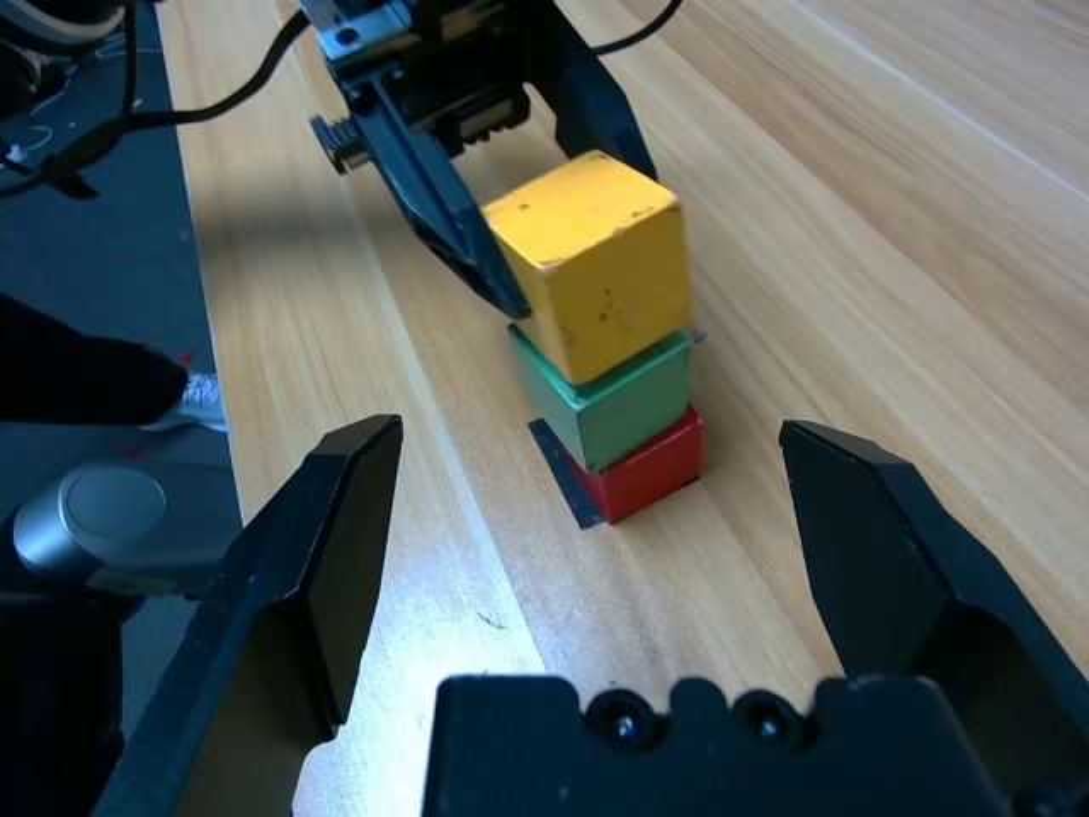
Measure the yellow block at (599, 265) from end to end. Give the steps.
Real size: about 5.5 cm
Opposite edges: (552, 173), (642, 348)
Size in pixels = sqrt((642 - 552)^2 + (348 - 173)^2) = 197 px
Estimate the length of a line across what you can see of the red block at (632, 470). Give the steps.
Real size: about 4.3 cm
Opposite edges: (585, 487), (701, 447)
Size in pixels = sqrt((701 - 585)^2 + (487 - 447)^2) = 123 px
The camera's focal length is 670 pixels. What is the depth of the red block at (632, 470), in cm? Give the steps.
Depth = focal length * real size / size in pixels = 670 * 4.3 / 123 = 23.4 cm
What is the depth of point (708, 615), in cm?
22.5
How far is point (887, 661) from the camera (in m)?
0.092
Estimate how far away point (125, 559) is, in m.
0.416
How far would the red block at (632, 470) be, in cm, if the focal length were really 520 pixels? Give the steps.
Depth = focal length * real size / size in pixels = 520 * 4.3 / 123 = 18.2 cm
